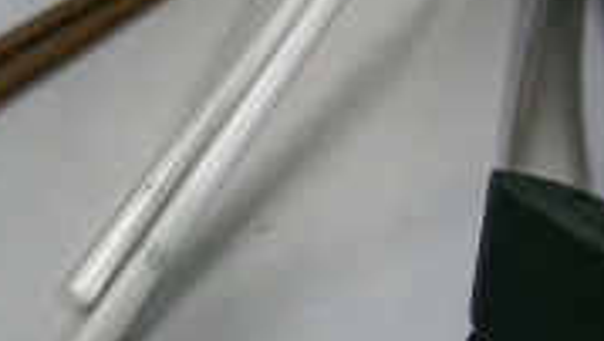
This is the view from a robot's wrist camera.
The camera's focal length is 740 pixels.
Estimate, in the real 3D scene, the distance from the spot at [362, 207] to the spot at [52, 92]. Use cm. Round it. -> ~9 centimeters.
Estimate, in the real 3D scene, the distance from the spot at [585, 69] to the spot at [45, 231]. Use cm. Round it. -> ~16 centimeters.
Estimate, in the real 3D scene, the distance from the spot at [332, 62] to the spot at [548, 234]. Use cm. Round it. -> ~13 centimeters.
